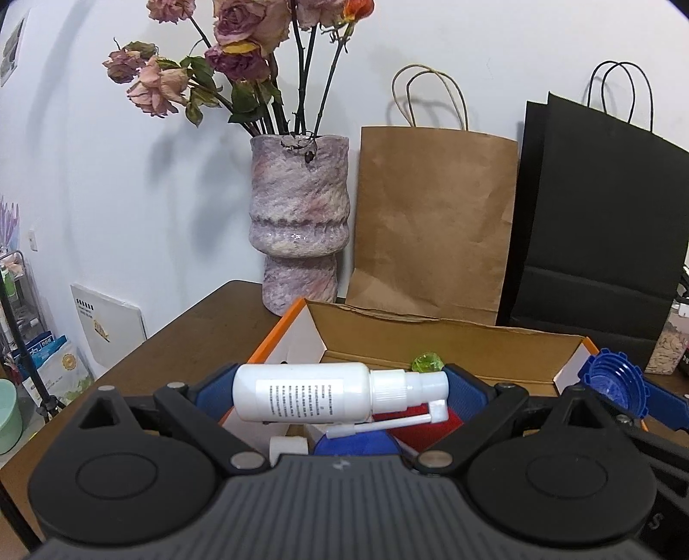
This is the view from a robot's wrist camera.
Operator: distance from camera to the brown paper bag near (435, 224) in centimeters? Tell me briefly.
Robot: 37.2 cm from the camera.
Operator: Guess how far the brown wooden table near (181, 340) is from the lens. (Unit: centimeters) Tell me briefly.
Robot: About 36.4 cm from the camera.
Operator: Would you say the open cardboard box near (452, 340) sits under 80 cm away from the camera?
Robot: yes
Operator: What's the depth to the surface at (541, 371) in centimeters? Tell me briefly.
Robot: Roughly 31.0 cm from the viewpoint.
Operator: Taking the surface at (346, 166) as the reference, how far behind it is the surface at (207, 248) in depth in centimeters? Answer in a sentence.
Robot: Depth difference is 19.6 cm.
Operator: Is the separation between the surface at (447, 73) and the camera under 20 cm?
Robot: no
